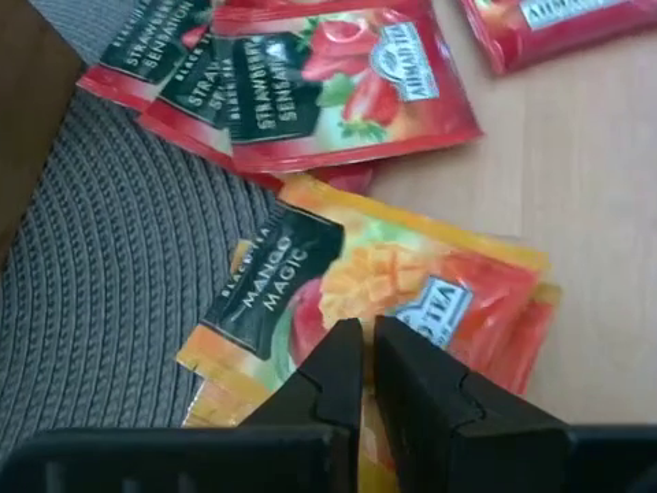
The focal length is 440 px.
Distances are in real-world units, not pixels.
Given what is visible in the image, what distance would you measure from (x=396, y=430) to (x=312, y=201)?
0.058 metres

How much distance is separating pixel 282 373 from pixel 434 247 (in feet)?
0.149

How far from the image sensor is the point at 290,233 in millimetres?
112

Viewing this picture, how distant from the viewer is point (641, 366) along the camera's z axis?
3.82 inches

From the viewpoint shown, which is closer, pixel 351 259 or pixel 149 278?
pixel 351 259

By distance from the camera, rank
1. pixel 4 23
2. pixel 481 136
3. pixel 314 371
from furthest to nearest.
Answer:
pixel 4 23
pixel 481 136
pixel 314 371

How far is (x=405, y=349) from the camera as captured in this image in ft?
0.278

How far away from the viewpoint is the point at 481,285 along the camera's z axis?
3.81 inches

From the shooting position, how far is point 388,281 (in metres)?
0.102

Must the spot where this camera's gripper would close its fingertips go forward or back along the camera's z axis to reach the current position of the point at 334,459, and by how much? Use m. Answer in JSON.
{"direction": "back", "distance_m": 0.072}

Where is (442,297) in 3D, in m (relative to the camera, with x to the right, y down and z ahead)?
(0.025, 0.011, 0.098)

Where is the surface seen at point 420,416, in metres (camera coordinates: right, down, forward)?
(0.015, 0.028, 0.073)

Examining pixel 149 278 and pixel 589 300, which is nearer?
pixel 589 300

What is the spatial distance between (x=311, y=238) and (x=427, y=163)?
1.56 inches

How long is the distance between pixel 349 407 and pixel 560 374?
5.9 centimetres

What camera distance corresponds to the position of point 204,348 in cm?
10.4

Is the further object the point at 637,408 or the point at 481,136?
the point at 481,136

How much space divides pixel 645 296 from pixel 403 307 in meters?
0.055

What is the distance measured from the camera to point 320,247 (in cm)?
10.9

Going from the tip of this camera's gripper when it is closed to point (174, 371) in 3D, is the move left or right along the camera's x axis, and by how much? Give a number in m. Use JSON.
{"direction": "left", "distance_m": 0.049}

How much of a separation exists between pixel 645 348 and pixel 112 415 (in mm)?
132

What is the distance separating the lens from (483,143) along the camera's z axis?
11.8 cm

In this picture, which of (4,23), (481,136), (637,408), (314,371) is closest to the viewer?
(314,371)

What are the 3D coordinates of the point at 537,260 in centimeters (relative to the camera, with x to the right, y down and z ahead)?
(4.5, 0.3, 9.6)

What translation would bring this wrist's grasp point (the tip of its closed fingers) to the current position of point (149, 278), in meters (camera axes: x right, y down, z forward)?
(-0.061, -0.011, 0.019)

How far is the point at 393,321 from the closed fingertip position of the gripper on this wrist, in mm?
10

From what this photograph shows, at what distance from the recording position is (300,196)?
116mm
